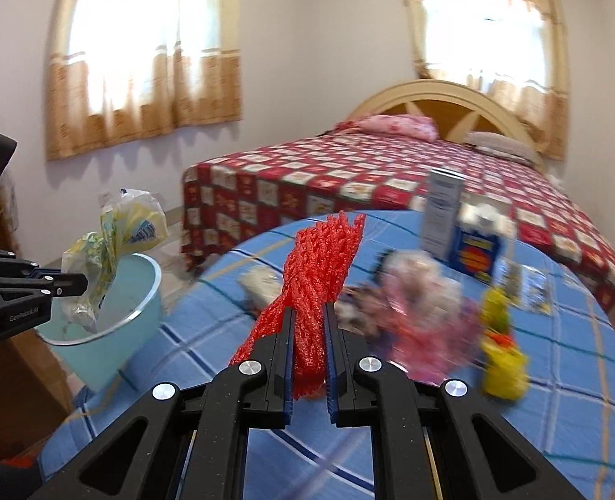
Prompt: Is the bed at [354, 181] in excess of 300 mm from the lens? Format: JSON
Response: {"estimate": true}

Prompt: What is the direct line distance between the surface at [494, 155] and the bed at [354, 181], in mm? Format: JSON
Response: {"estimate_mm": 1653}

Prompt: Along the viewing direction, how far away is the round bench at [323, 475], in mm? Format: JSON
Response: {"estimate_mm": 140}

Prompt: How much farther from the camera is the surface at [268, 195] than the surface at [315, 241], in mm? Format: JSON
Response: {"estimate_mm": 742}

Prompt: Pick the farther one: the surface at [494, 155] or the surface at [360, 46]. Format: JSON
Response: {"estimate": "surface at [360, 46]"}

